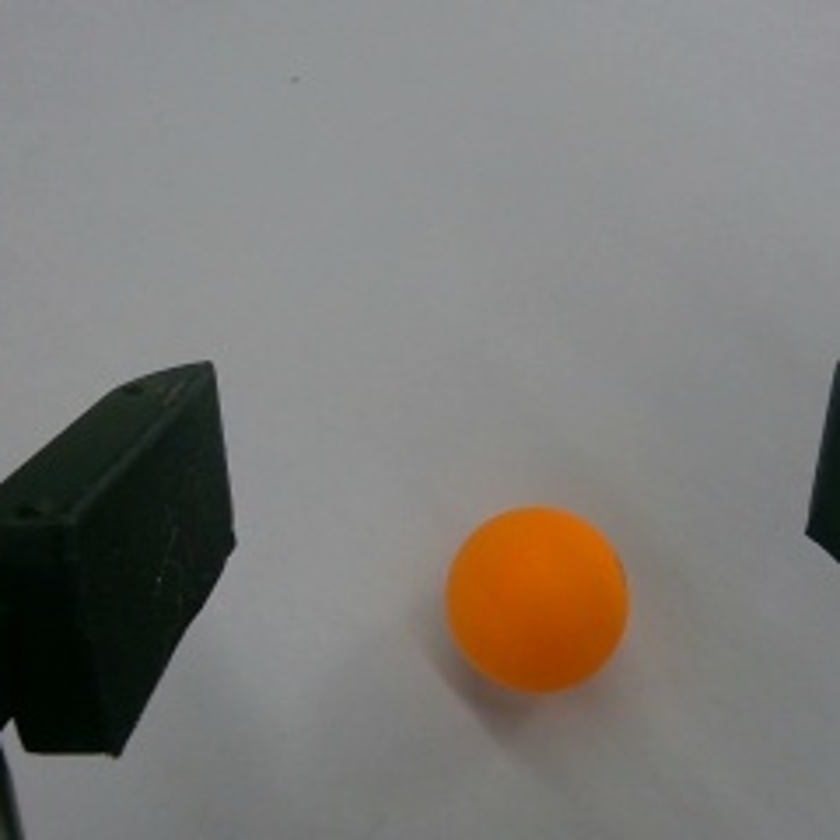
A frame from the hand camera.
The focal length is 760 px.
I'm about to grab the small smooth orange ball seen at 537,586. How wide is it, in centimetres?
3.8 centimetres

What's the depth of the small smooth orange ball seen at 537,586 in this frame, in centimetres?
15.5 centimetres

